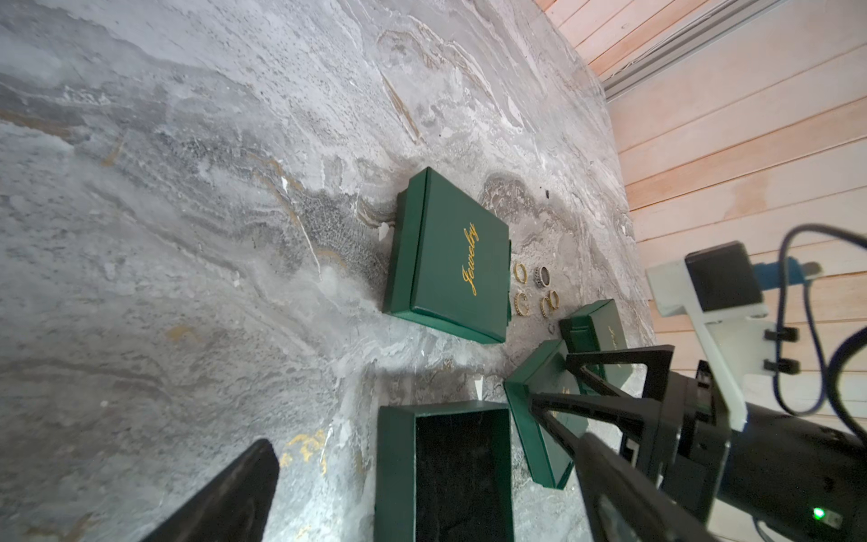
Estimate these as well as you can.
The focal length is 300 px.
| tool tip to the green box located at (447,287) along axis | 0.089 metres |
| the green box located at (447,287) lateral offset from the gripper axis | Right: 0.012 metres |
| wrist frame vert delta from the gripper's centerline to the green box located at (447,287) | Up: 0.006 metres |
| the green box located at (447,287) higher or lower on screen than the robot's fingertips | Higher |
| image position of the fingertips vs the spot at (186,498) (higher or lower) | Higher |
